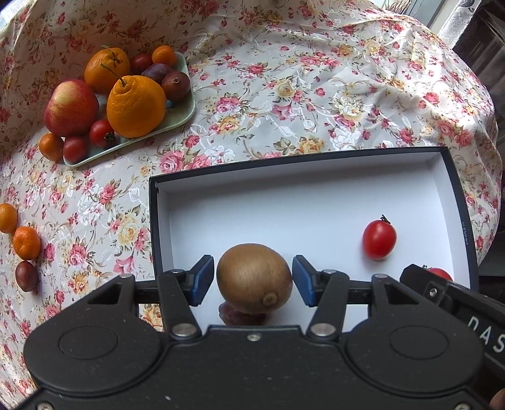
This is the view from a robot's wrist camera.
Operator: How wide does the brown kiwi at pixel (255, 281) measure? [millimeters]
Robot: Edge to edge, the brown kiwi at pixel (255, 281) spans 41 millimeters.
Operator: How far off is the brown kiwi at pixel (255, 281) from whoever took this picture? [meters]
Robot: From where the picture was taken, the brown kiwi at pixel (255, 281) is about 0.116 meters away.
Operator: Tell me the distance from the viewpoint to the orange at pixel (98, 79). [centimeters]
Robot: In this image, the depth of the orange at pixel (98, 79) is roughly 21.4 centimeters.
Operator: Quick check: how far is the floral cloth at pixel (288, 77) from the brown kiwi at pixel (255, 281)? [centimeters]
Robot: The actual distance between the floral cloth at pixel (288, 77) and the brown kiwi at pixel (255, 281) is close to 25.9 centimeters.
